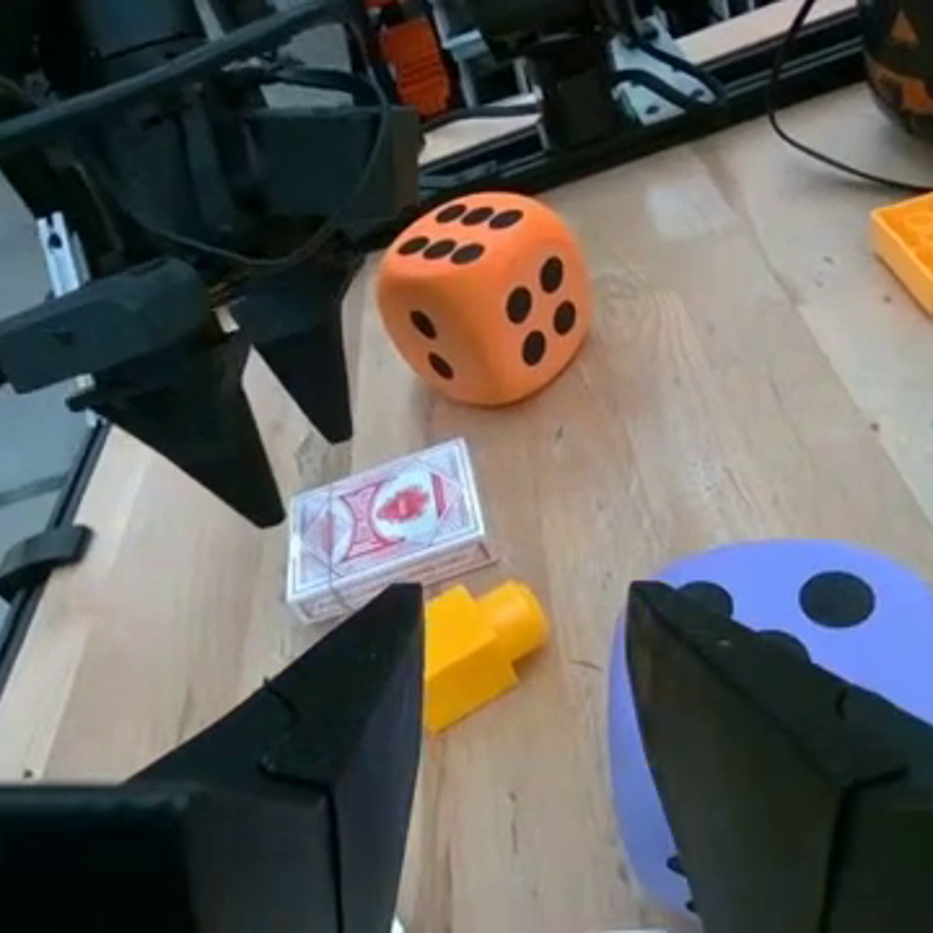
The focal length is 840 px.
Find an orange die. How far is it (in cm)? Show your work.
Location: (478, 299)
Edge pixels: (459, 197), (511, 403)
Size in the image = √((511 − 459)² + (403 − 197)²) = 212 px
True size ≈ 10.6 cm
Distance = focal length × true size ÷ size in the image = 840 × 10.6 ÷ 212 = 42.0 cm
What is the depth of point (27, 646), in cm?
42.5
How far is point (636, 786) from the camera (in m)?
0.20
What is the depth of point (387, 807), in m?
0.08
